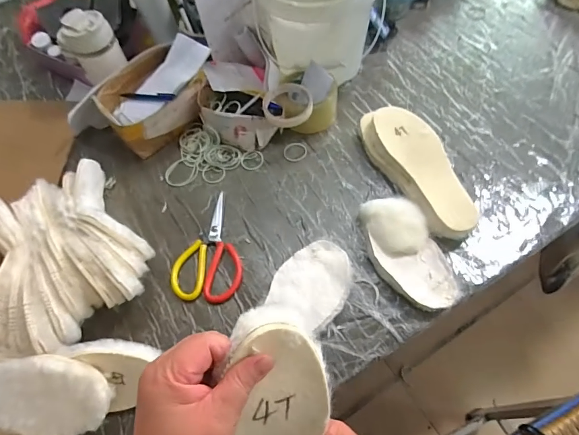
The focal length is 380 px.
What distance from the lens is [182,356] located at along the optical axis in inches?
9.92

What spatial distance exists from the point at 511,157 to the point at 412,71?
26.3 centimetres

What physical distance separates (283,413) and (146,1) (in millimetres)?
800

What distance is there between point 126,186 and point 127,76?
212 mm

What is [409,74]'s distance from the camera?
0.780 m

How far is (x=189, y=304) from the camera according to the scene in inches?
22.45

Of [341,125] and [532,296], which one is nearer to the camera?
[341,125]

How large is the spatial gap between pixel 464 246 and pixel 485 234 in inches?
1.38

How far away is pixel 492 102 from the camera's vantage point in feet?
2.375

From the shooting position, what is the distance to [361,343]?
52.1cm

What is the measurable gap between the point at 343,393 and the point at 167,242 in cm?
79.1

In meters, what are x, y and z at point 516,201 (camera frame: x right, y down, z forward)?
(0.361, -0.026, 0.617)

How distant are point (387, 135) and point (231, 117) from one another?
270mm

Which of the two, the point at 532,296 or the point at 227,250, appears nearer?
the point at 227,250

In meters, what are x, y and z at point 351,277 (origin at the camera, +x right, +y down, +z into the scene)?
(0.089, 0.088, 0.555)

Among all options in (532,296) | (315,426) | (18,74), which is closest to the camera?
(315,426)

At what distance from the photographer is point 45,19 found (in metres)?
0.835

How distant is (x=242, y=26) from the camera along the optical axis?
0.732 m

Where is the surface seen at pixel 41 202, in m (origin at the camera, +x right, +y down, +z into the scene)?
(-0.395, -0.024, 0.604)

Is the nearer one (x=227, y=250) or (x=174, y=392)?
(x=174, y=392)

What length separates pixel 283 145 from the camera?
2.333ft

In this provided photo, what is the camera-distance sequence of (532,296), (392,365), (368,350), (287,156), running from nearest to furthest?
(368,350) < (287,156) < (392,365) < (532,296)

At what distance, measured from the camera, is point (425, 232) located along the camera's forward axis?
571mm
